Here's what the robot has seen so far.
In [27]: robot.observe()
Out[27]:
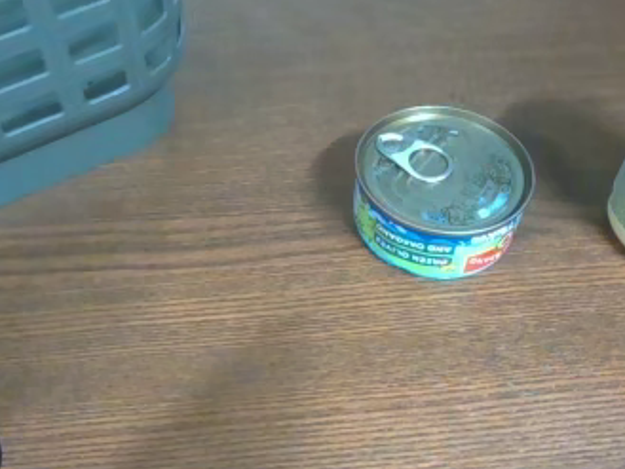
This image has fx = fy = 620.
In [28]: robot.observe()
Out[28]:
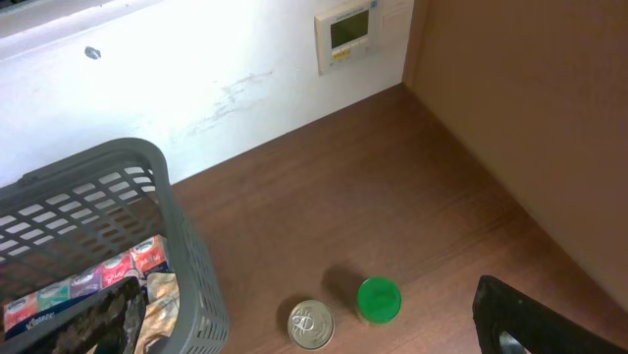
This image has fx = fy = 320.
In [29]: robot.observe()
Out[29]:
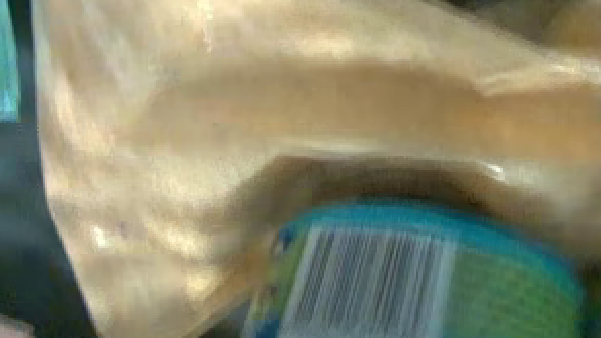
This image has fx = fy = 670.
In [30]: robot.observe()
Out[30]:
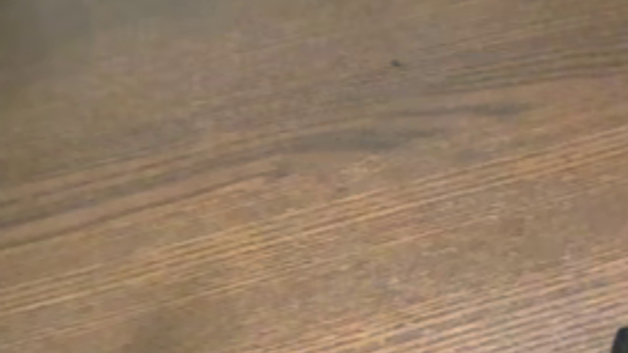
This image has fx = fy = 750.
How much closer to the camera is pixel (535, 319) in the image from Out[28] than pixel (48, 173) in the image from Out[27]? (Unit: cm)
22.8 centimetres
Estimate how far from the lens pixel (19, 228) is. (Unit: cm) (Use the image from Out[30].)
26.9 centimetres
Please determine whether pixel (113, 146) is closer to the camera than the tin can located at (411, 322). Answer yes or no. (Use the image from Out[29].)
No
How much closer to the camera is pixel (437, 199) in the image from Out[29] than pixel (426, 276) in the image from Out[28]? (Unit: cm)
42.3 centimetres
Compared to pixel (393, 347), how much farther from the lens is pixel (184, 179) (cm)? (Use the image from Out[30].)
3.9 centimetres
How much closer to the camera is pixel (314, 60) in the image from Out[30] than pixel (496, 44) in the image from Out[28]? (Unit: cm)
21.0 centimetres
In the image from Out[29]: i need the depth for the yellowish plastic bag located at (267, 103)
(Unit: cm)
14.2 centimetres
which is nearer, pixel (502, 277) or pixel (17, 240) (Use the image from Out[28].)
Pixel (17, 240)
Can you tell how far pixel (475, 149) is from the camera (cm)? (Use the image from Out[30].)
28.9 centimetres
